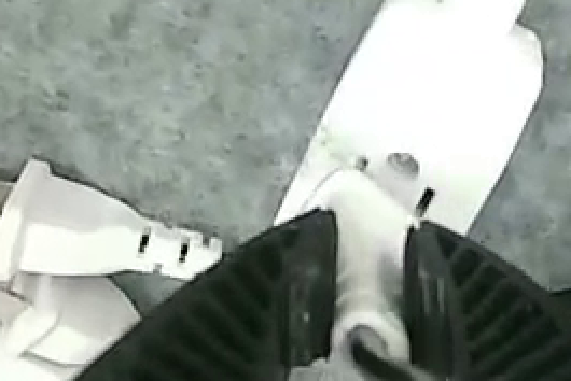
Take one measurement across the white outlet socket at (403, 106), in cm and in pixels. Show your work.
True size ~ 2.9 cm
Opposite edges: (341, 76), (509, 157)
Size in pixels = sqrt((509 - 341)**2 + (157 - 76)**2) = 187 px
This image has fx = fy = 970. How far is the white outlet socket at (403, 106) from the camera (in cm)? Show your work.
Depth = focal length * true size / size in pixels = 970 * 2.9 / 187 = 15.0 cm
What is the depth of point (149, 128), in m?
0.175
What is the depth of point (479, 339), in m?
0.107
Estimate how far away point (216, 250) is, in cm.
17.9
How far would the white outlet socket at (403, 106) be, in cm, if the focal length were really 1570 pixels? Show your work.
Depth = focal length * true size / size in pixels = 1570 * 2.9 / 187 = 24.3 cm
